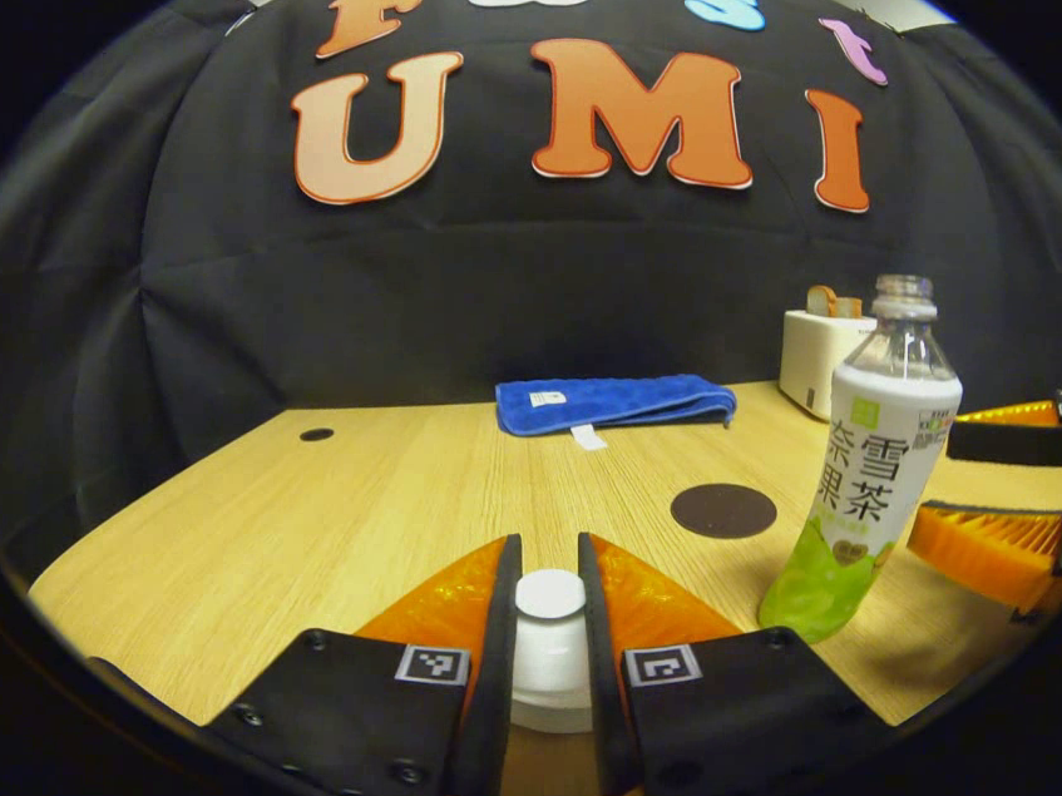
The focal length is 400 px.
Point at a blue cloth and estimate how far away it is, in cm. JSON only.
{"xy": [608, 403], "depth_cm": 59.6}
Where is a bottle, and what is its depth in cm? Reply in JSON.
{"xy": [841, 537], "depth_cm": 11.7}
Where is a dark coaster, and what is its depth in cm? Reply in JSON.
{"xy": [720, 509], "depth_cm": 31.9}
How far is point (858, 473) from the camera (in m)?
0.112
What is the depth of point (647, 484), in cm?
38.9
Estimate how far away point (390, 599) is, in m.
0.221
